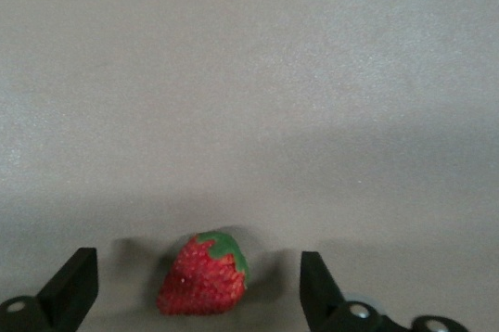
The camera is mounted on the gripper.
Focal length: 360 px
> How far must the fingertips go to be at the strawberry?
2.9 cm
